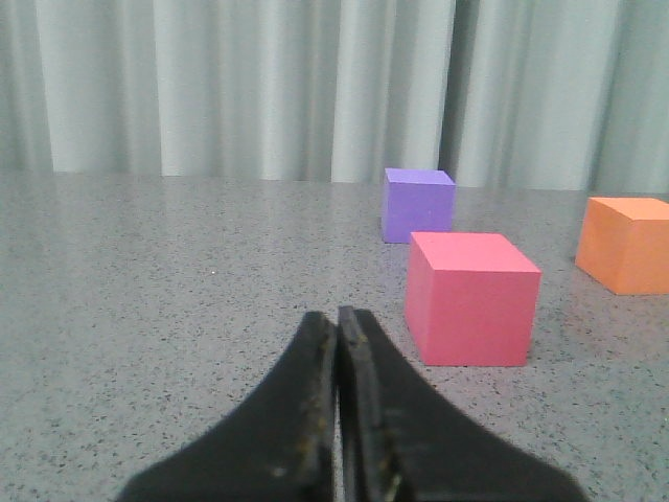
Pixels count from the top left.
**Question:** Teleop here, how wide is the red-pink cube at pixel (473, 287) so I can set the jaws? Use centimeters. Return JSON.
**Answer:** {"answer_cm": 8.0}

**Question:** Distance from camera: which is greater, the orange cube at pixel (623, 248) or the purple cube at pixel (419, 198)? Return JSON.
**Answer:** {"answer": "purple cube"}

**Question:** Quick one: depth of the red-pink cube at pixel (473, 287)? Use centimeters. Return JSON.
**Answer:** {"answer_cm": 28.3}

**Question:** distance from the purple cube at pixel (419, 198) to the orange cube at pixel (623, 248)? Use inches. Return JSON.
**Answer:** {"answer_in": 6.6}

